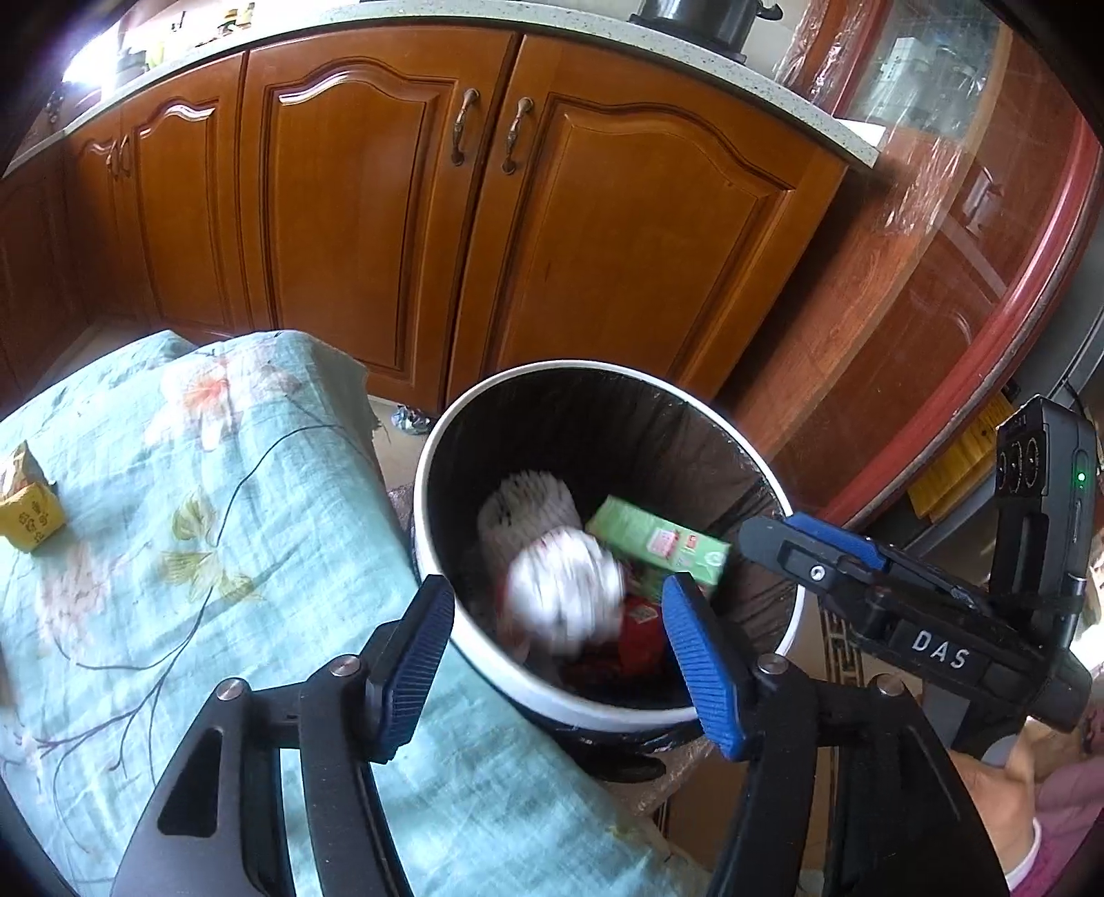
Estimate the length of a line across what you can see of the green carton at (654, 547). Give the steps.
True size ≈ 4.6 cm
Edges: (635, 594), (666, 520)
Apparent size = √((666 − 635)² + (594 − 520)²) = 80 px
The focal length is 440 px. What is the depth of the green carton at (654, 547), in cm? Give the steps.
Depth = focal length × true size / apparent size = 440 × 4.6 / 80 = 25.3 cm
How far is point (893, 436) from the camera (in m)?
0.421
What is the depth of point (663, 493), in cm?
27.4
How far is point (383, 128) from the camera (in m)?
0.403
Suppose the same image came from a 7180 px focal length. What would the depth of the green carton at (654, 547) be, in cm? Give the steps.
Depth = focal length × true size / apparent size = 7180 × 4.6 / 80 = 412.9 cm
